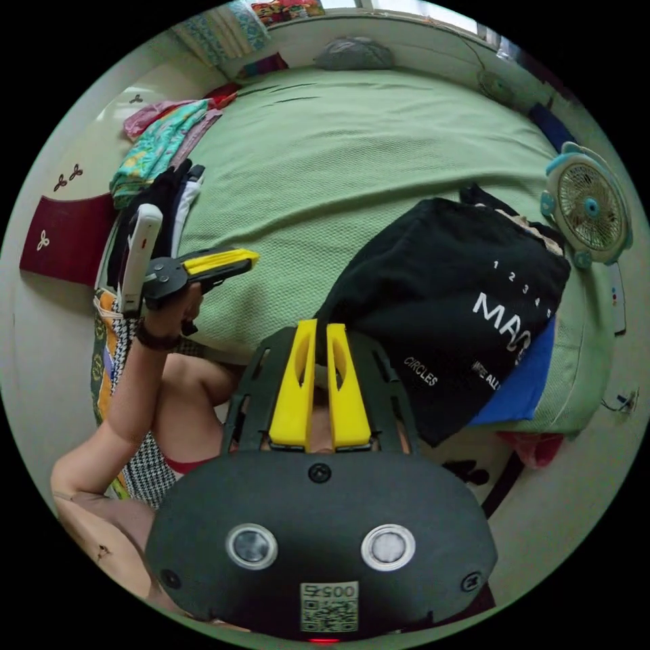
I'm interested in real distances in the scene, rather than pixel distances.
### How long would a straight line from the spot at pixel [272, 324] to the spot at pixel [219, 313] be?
Around 141 mm

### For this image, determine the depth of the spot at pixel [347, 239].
Around 311 mm

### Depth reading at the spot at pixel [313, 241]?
Around 324 mm

